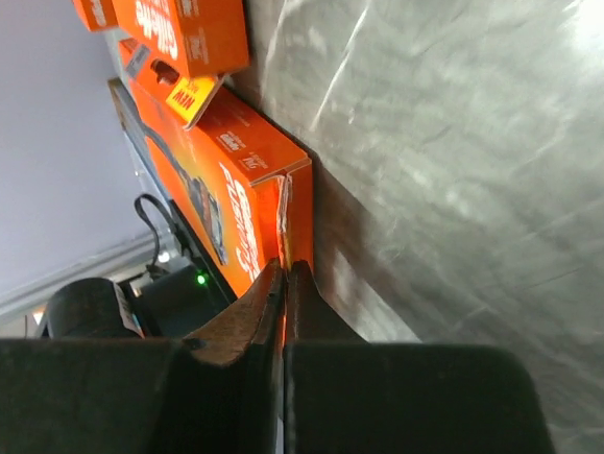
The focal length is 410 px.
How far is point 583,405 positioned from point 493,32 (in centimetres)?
7.8

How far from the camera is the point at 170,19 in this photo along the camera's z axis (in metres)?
0.134

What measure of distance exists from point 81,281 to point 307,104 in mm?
292

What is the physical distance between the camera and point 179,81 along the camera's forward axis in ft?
0.549

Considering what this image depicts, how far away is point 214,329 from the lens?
0.084 metres

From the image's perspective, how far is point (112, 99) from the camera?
1.684 feet

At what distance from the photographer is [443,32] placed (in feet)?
0.257

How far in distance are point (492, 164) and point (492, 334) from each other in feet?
0.149

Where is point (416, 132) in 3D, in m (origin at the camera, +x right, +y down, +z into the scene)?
(0.027, -0.022, 0.096)

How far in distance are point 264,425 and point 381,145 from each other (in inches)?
2.90

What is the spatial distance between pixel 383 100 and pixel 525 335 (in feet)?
0.211

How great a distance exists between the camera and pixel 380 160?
0.112 meters

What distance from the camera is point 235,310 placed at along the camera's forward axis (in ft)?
0.313

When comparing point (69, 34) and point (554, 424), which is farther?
point (69, 34)

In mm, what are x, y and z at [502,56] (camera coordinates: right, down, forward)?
(35, -30, 71)

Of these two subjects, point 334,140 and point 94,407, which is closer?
point 94,407

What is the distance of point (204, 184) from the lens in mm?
192

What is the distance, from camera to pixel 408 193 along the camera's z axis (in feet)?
0.354

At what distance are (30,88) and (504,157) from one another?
519 millimetres

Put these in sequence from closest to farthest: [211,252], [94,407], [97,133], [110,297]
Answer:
[94,407] < [211,252] < [110,297] < [97,133]

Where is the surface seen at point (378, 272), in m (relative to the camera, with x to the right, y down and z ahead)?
(0.026, 0.015, 0.139)

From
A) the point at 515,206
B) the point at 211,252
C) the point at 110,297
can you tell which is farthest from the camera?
the point at 110,297

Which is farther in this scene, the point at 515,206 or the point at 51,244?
the point at 51,244
